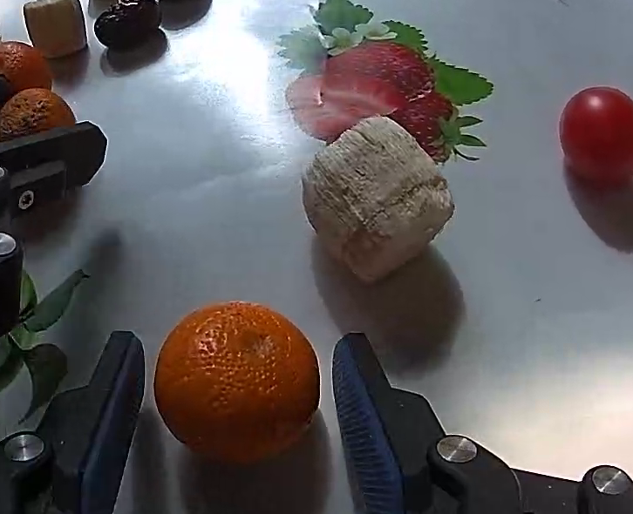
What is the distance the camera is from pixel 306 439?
4.84 inches

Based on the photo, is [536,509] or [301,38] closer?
[536,509]

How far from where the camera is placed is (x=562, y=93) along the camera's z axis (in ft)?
0.590

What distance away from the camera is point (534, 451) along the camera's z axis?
120 mm

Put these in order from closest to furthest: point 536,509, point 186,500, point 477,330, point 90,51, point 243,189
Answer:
point 536,509
point 186,500
point 477,330
point 243,189
point 90,51

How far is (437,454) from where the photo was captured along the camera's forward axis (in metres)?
0.080

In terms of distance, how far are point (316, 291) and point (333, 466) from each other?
0.046 m

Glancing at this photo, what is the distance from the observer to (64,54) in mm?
187

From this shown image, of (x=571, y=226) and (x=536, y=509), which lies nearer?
(x=536, y=509)

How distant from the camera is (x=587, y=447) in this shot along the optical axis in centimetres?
11.9

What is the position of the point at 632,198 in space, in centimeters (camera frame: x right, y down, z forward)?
(10.7, -1.7, 15.6)

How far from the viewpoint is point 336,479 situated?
118 mm

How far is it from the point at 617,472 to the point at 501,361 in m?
0.057

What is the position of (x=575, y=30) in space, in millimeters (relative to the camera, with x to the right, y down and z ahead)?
(117, -94, 200)

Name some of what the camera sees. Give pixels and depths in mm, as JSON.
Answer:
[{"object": "red cherry tomato", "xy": [601, 134], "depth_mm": 142}]

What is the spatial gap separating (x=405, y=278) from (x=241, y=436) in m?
0.064

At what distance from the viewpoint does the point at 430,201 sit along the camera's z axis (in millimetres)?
122
